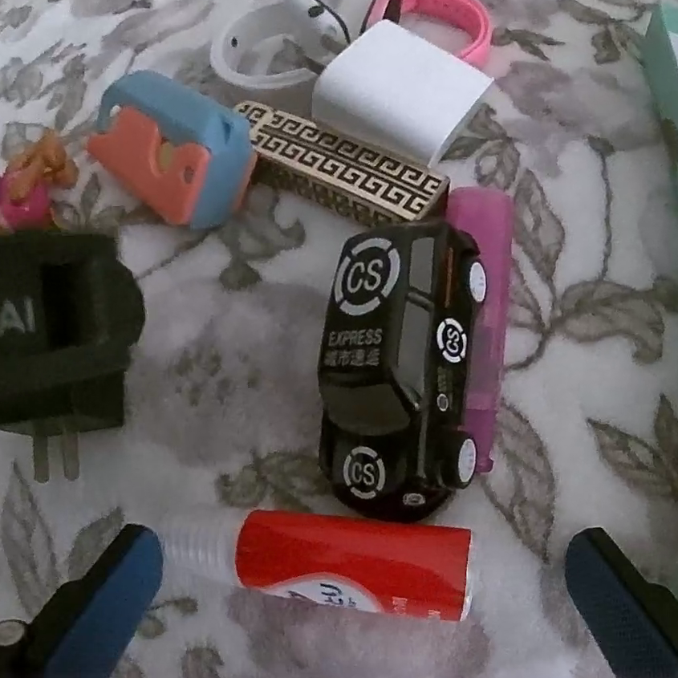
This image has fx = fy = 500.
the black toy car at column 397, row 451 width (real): 3 cm
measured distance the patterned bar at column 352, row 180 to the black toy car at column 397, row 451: 8 cm
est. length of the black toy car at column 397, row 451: 7 cm
